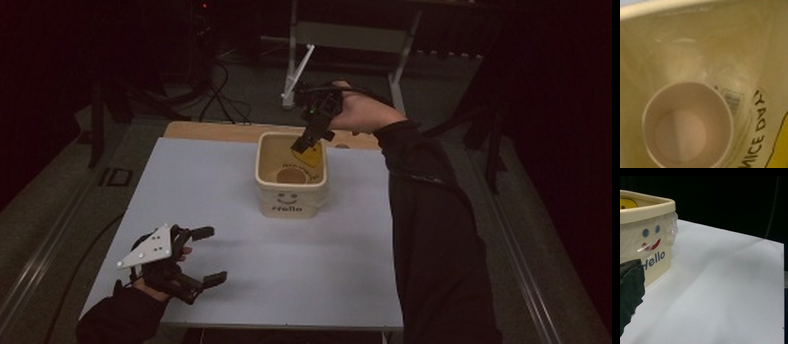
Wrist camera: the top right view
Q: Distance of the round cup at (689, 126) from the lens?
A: 13.3 inches
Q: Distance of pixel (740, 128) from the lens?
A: 13.2 inches
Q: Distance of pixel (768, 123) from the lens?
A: 12.0 inches
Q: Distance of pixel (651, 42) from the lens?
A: 10.1 inches
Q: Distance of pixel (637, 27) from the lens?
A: 8.8 inches
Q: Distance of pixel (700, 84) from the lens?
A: 10.7 inches
